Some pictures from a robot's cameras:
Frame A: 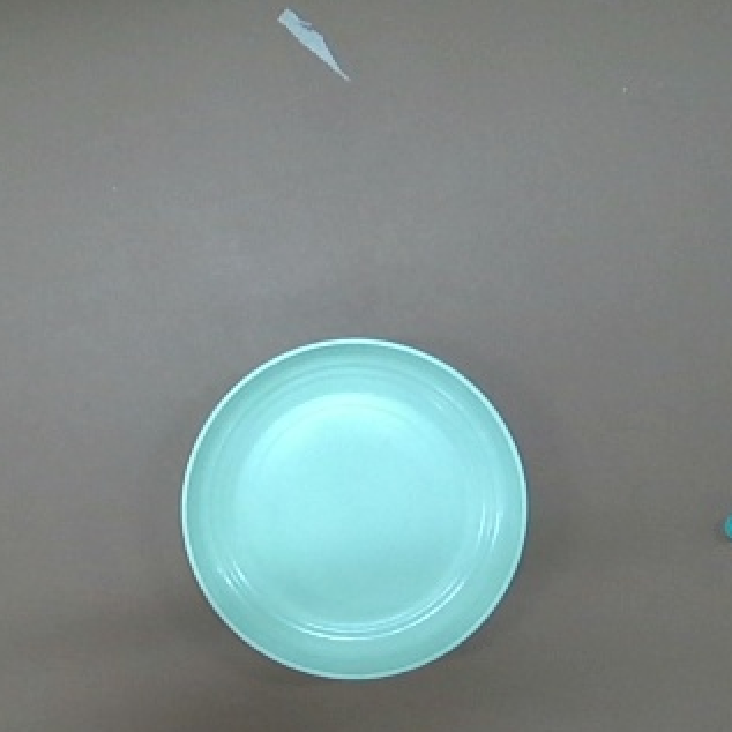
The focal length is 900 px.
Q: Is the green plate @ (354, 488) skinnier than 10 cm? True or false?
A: False
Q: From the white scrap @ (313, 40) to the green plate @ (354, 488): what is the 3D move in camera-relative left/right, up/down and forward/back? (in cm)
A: 2.5 cm right / 26.0 cm down / 1.6 cm forward
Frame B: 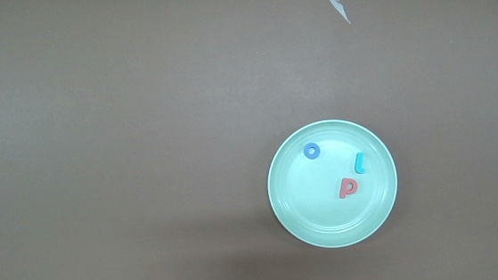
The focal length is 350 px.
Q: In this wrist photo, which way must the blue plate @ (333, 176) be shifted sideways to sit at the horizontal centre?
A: Left
